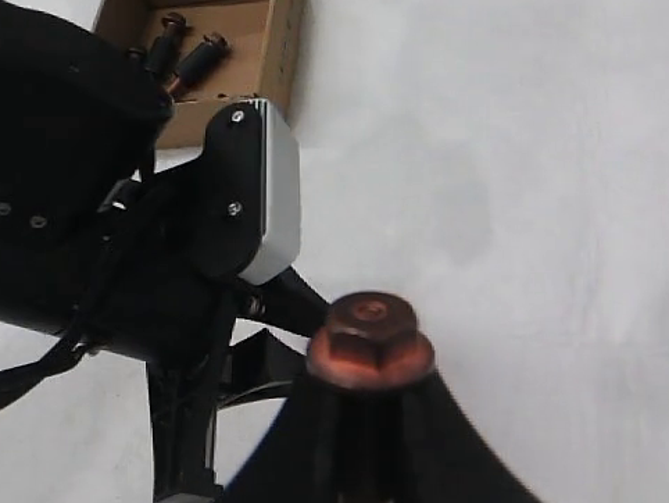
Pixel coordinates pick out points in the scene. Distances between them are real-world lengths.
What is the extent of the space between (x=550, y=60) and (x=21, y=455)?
42.7cm

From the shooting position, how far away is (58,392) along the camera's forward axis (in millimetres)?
451

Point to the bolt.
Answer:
[371, 341]

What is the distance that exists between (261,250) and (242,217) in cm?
1.4

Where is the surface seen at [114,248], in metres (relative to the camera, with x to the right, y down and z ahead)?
(-0.069, -0.001, 0.219)

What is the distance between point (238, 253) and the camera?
0.715 feet

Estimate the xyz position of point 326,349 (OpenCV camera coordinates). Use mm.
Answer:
(-1, 15, 105)

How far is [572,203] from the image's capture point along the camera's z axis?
416mm

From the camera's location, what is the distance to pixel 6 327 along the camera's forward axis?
19.01 inches

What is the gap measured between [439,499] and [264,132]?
0.572 ft

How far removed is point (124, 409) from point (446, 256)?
218 millimetres

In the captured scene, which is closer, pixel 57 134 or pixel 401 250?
pixel 57 134

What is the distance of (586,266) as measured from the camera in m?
0.399

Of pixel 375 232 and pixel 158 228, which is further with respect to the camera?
pixel 375 232

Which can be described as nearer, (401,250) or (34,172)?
(34,172)

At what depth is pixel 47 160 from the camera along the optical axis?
0.604 ft

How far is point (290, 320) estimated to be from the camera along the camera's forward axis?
0.926 feet

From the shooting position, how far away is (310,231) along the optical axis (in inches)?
17.85
